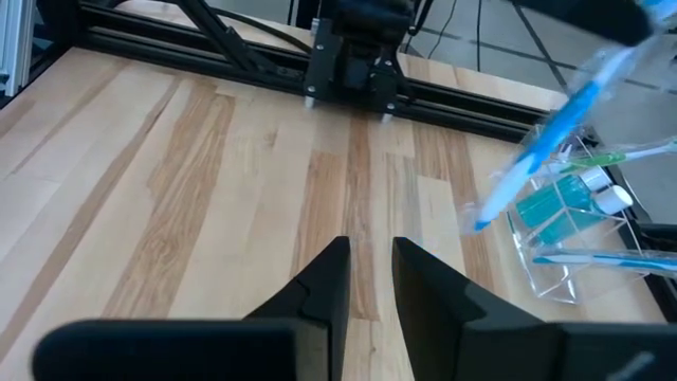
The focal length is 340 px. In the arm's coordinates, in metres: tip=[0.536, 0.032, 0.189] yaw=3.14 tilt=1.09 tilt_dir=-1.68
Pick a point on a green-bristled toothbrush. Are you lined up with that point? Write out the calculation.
Green-bristled toothbrush: at (630, 152)
Going straight down, the gripper lands: below the picture
Error right in the picture: about 0.313 m
Error up in the picture: about 0.204 m
Picture right, in the arm's axes = (cos(yaw), sin(yaw)) = (cos(3.14), sin(3.14)) = (-1.000, 0.002)
Picture up, in the arm's axes = (-sin(yaw), cos(yaw)) = (-0.002, -1.000)
Move = error right * picture right + error up * picture up = 0.313 * (-1.000, 0.002) + 0.204 * (-0.002, -1.000) = (-0.313, -0.203) m
Target = tip + move = (0.536, 0.032) + (-0.313, -0.203) = (0.223, -0.171) m
Distance to move = sqrt((-0.313)^2 + (-0.203)^2) = 0.373 m
Lined up (within 0.02 m)? 0.373 >= 0.02, so no
